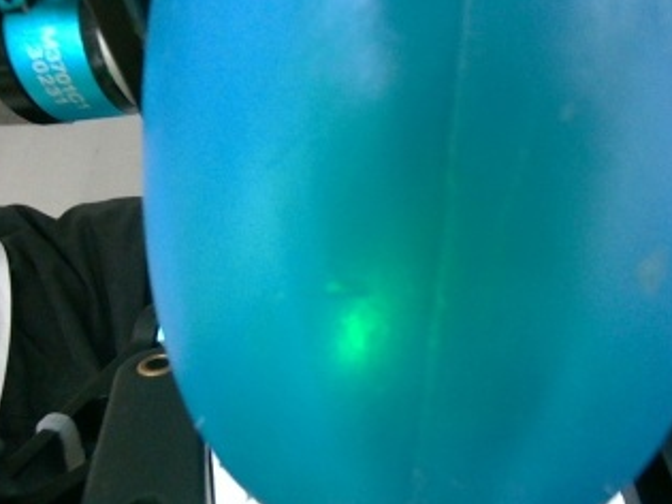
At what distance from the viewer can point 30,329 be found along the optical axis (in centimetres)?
35.4

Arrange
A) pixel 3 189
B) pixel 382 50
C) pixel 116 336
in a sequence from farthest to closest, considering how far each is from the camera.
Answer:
pixel 3 189 → pixel 116 336 → pixel 382 50

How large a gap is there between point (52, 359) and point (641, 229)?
15.83 inches

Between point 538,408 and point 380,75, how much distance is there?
0.123 ft

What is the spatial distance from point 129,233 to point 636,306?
0.40m

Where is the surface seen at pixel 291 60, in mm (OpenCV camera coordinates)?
(-4, -17, 42)

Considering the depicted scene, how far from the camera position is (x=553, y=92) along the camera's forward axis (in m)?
0.04

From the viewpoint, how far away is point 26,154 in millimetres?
986

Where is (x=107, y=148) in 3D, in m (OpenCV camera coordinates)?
(-0.479, -0.218, 0.978)

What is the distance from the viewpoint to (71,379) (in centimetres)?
35.1

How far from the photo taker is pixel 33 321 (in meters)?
0.36

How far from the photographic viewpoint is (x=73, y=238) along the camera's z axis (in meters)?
0.38

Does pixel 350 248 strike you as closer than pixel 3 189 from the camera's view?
Yes

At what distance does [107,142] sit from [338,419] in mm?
1082

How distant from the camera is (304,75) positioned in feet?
0.14

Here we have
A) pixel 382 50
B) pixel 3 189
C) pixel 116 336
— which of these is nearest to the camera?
pixel 382 50

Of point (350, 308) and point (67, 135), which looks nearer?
point (350, 308)

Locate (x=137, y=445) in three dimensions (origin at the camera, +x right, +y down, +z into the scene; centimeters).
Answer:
(-2.6, 2.5, 6.1)

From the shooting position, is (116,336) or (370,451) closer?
(370,451)

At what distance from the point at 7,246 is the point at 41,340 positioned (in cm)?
8.2

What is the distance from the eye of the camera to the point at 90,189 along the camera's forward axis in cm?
93.9

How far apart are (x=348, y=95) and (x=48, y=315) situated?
395 millimetres

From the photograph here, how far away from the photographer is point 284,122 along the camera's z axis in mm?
43
